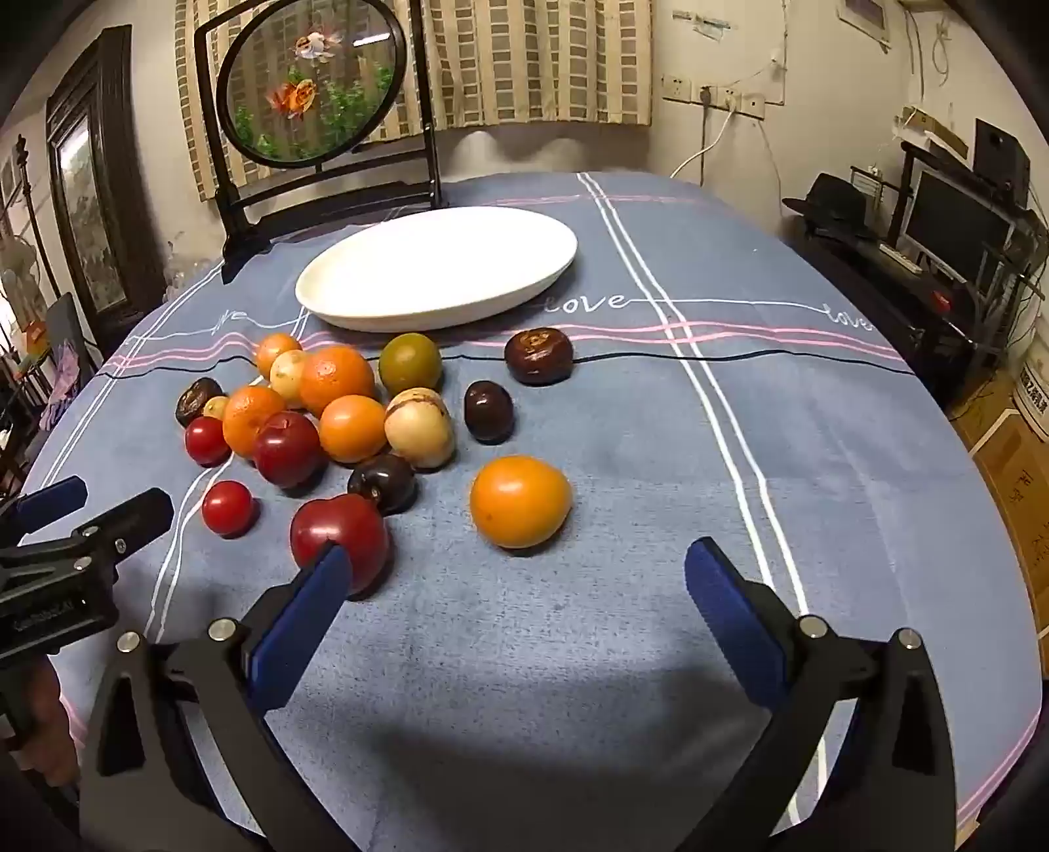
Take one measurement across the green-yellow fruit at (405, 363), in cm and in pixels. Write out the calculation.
True size ≈ 3.7 cm
Edges: (378, 368), (441, 358)
Size in the image = sqrt((441 - 378)^2 + (368 - 358)^2) = 64 px
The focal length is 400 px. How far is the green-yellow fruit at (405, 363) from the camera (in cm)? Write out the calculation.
Depth = focal length * true size / size in the image = 400 * 3.7 / 64 = 23.1 cm
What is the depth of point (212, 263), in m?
0.51
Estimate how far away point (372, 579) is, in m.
0.14
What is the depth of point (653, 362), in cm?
23.8
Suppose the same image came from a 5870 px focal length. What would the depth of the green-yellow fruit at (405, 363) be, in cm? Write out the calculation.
Depth = focal length * true size / size in the image = 5870 * 3.7 / 64 = 339.4 cm
